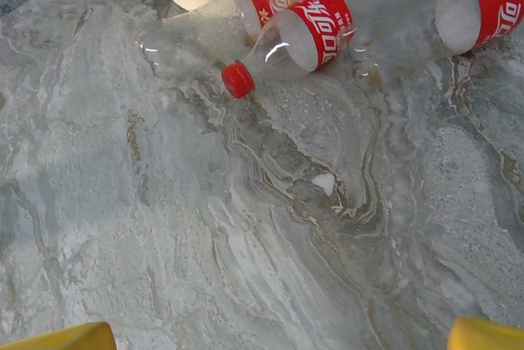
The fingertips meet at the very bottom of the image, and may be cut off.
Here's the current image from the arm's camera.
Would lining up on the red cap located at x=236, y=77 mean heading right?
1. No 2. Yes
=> 1.
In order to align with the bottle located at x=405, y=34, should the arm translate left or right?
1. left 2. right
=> 2.
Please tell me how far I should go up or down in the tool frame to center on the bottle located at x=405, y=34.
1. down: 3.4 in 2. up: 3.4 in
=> 2.
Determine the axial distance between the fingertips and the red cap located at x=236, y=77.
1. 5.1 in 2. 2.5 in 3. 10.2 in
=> 3.
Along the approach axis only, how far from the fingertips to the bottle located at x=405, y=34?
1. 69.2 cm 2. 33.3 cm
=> 2.
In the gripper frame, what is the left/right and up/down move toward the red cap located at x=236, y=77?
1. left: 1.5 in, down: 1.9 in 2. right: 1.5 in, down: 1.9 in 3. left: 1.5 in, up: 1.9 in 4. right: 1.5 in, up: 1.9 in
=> 3.
